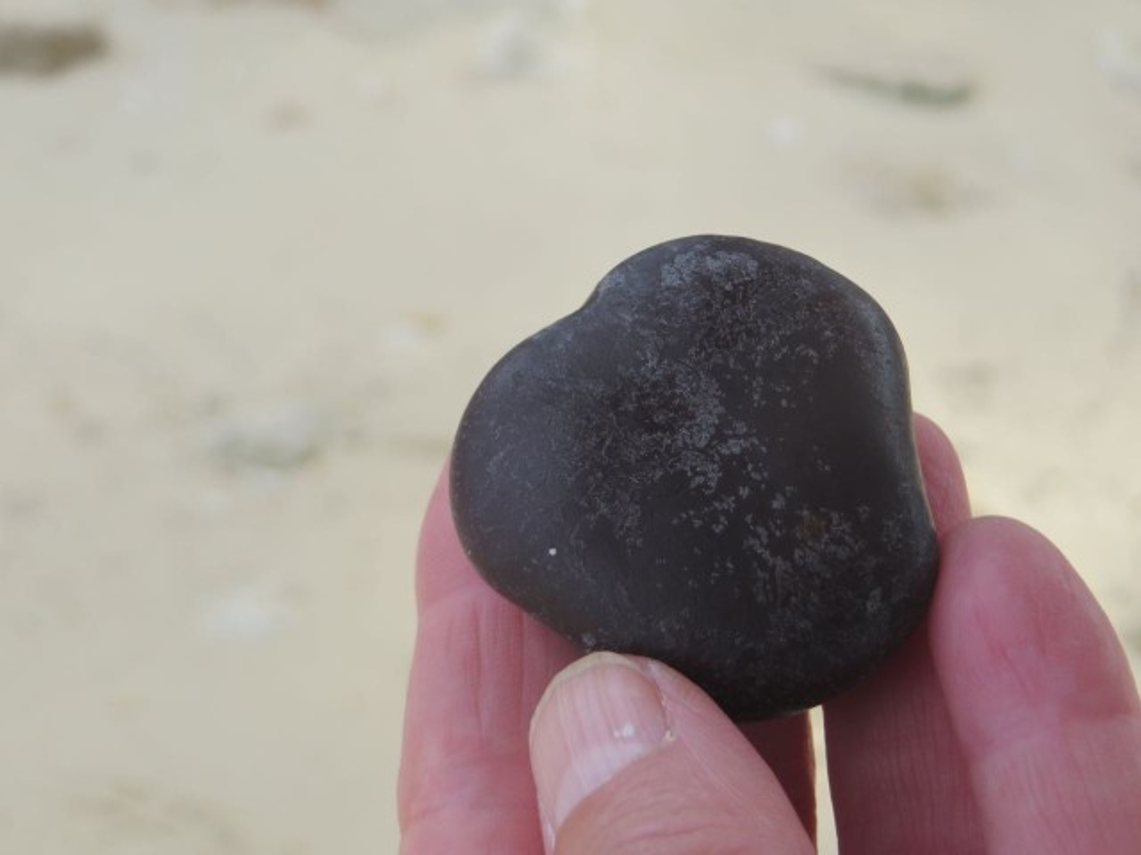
How far does the dark brown seed lie from the point of view of this shot in cm? Answer in JSON.
Answer:
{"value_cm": 18.1}
camera to the spot at pixel [763, 675] distance pls
In cm, please. Answer in JSON.
Answer:
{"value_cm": 17.9}
I want to know how far the spot at pixel [573, 392] is from the camera. In cm, please. Answer in JSON.
Answer:
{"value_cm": 18.7}
How far into the scene is the spot at pixel [899, 670], counting from the camera in cm? Answer in JSON.
Answer:
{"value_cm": 19.9}
Guess how far the spot at pixel [525, 665] is from the lens. In cm, please. Answer in JSON.
Answer:
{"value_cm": 20.1}
